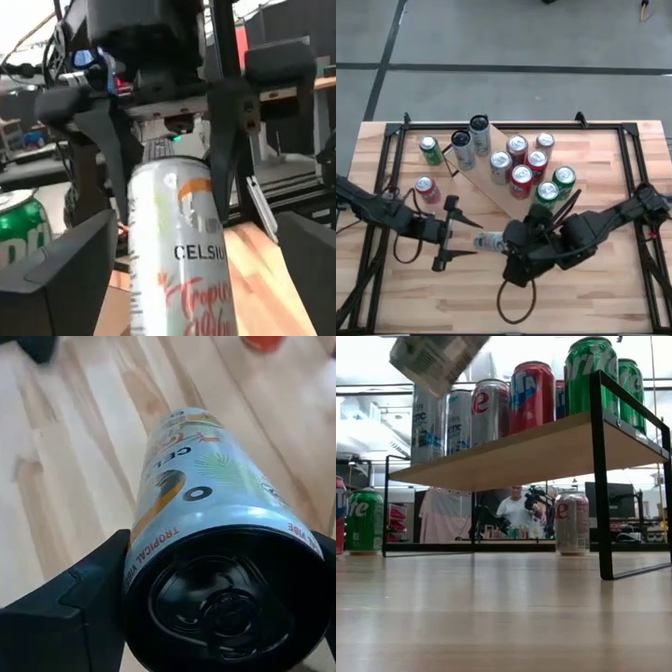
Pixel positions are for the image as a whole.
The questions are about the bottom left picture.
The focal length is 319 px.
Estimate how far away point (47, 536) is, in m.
0.365
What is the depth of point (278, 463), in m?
0.398
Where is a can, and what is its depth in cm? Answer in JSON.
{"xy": [216, 529], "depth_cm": 7.3}
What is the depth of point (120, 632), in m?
0.084
